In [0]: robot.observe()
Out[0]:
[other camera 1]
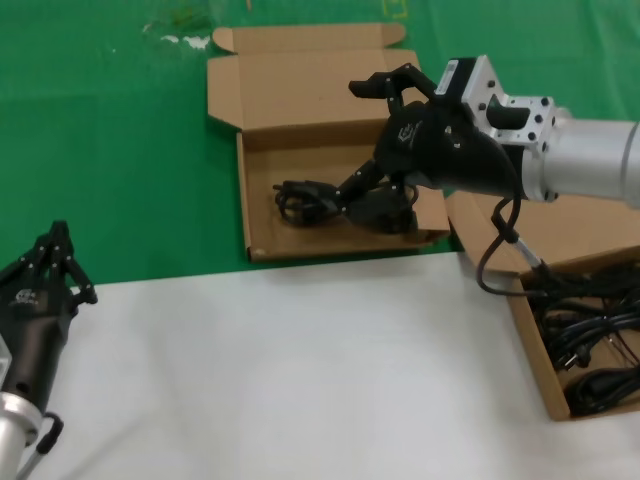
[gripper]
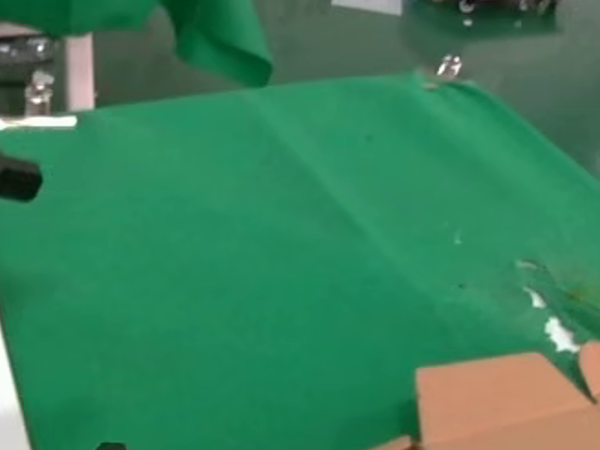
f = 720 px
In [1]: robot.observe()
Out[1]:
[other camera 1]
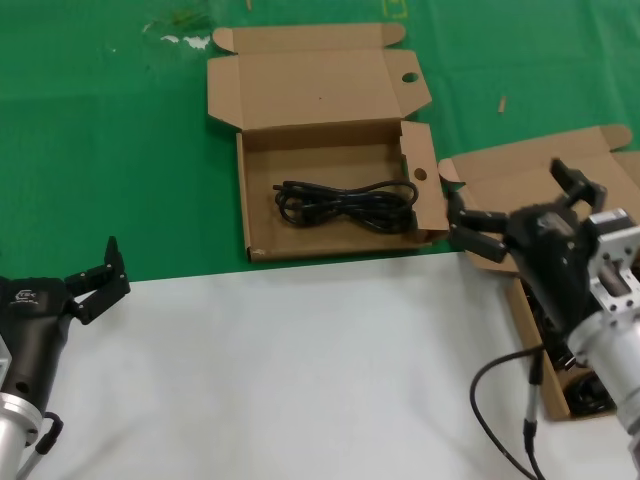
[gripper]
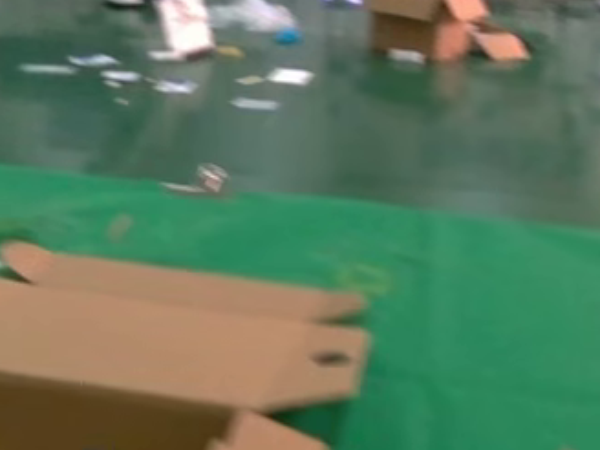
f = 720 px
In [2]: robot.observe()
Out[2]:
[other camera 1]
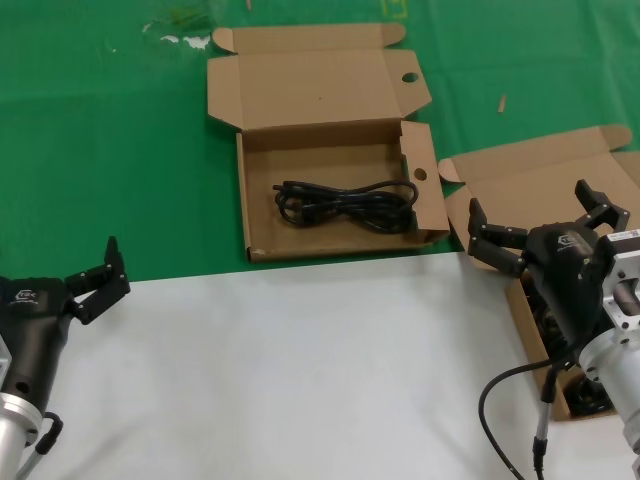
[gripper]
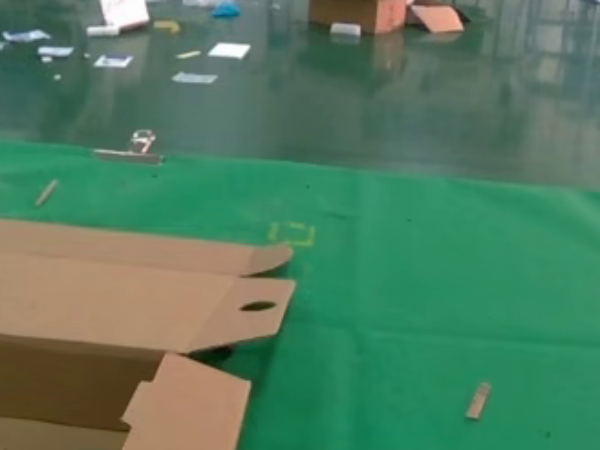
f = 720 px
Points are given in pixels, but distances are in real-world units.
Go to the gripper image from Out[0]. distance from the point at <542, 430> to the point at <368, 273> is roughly 19 centimeters
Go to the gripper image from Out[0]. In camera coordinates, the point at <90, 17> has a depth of 130 centimeters.
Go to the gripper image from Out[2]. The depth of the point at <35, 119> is 279 centimeters.
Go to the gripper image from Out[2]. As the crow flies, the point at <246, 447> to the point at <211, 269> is 18 centimeters.
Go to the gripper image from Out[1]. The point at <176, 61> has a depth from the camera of 381 centimeters.
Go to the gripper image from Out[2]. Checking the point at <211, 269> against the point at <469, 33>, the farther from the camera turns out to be the point at <469, 33>.
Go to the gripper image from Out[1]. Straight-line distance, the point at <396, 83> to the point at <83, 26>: 202 centimeters.
